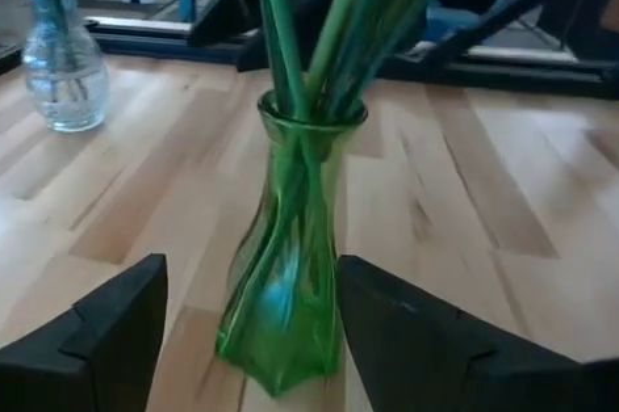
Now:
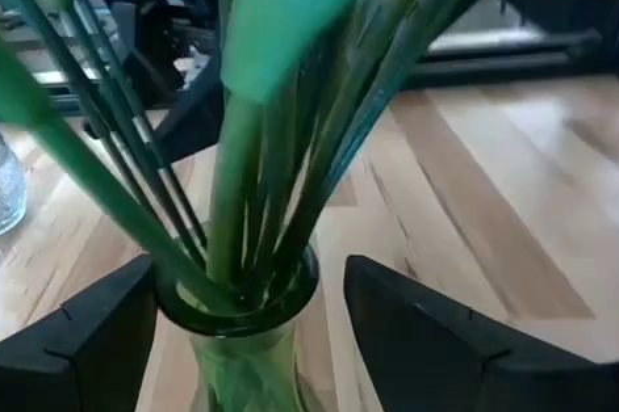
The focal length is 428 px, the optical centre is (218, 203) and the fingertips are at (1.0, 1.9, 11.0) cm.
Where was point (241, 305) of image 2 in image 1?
[314, 111]
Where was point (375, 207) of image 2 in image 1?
[398, 161]
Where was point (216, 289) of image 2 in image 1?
[304, 90]
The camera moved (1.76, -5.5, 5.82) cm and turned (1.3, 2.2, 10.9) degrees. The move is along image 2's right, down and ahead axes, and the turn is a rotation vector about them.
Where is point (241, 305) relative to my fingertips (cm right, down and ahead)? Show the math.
Match in image 1: (314, 111)
Lens distortion: small
Without the rotation = (314, 111) rotated by (-1.3, -2.2, -10.9) degrees = (279, 107)
Shift in y = 107 - 305 = -198 px
Pixels from centre = 107 - 203 = -96 px
Depth = (focal length · move down - pixels from centre · move ahead) / shift = (428 · (-5.5) - (-96) · 5.82) / (-198) = (-2354 - (-558.72)) / (-198) = -1795.28 / (-198) = 9.1 cm
Right of the camera = (x - centre x) · depth / focal length = (241 - 218) · 9.1 / 428 = 0.5 cm
Down from the camera = (y - centre y) · depth / focal length = (305 - 203) · 9.1 / 428 = 2.2 cm
From the fingertips = (right, down, depth) - fingertips = (0.5, 2.2, 9.1) - (1.0, 1.9, 11.0) = (-0.5, 0.3, -1.9) cm
Would closing now pinch that exact spot? yes
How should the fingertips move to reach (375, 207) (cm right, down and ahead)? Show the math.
Match in image 1: (398, 161)
Lens distortion: small
Without the rotation = (398, 161) rotated by (-1.3, -2.2, -10.9) degrees = (369, 140)
Shift in y = 140 - 207 = -67 px
Pixels from centre = 140 - 203 = -63 px
Depth = (focal length · move down - pixels from centre · move ahead) / shift = (428 · (-5.5) - (-63) · 5.82) / (-67) = (-2354 - (-366.66)) / (-67) = -1987.34 / (-67) = 29.7 cm
Right of the camera = (x - centre x) · depth / focal length = (375 - 218) · 29.7 / 428 = 10.9 cm
Down from the camera = (y - centre y) · depth / focal length = (207 - 203) · 29.7 / 428 = 0.3 cm
From the fingertips = (right, down, depth) - fingertips = (10.9, 0.3, 29.7) - (1.0, 1.9, 11.0) = (9.9, -1.6, 18.7) cm
Would closing now pinch that exact spot? no
